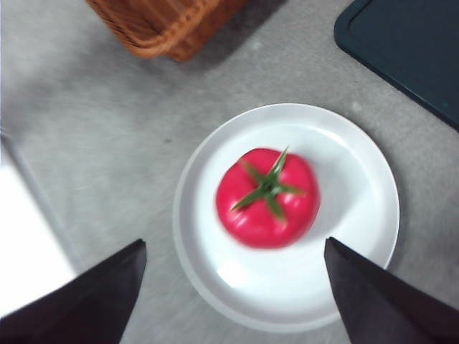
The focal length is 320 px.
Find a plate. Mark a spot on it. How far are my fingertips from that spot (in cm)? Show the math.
Where the fingertips would meet: pixel (237, 248), depth ≈ 12.3 cm
Plate: pixel (273, 290), depth ≈ 26.7 cm
Forward = object depth − fingertip depth = 26.7 − 12.3 = 14.4 cm
Right of the fingertips ≈ 3.1 cm
Down from the fingertips ≈ 6.9 cm
Straight-line distance = √(forward² + right² + down²) = √(14.4² + 3.1² + 6.9²) = 16.3 cm
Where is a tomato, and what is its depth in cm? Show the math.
Location: (268, 196)
Edge pixels: (232, 235), (305, 162)
Apparent size = √((305 − 232)² + (235 − 162)²) = 103 px
Physical size ≈ 7.8 cm
Distance = focal length × physical size ÷ apparent size = 320 × 7.8 ÷ 103 = 24.2 cm
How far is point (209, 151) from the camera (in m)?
0.310
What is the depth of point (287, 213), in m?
0.229
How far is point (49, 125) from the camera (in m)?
0.399
